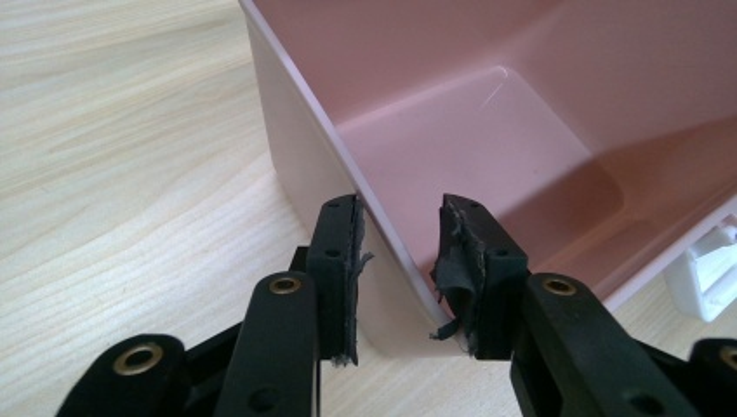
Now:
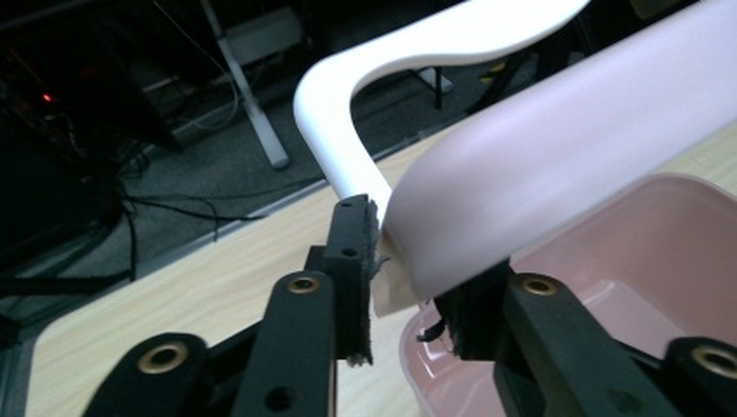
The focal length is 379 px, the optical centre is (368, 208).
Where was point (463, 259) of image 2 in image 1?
moved
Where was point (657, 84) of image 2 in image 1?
out of view
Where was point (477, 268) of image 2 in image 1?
moved
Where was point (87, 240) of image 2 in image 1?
out of view
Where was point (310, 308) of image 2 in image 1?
on the gripper
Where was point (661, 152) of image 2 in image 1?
out of view
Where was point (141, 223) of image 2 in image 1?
out of view
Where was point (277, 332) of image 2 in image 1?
on the gripper
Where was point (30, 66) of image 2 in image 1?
out of view
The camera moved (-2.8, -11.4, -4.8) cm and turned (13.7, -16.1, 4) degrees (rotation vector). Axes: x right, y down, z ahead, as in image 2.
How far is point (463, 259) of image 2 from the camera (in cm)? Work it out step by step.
Match in image 1: it moved, so can't triangulate
Estimated depth: about 7.5 cm
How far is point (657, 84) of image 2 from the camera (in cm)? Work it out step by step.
Match in image 1: out of view, so can't triangulate
Estimated depth: about 7.4 cm
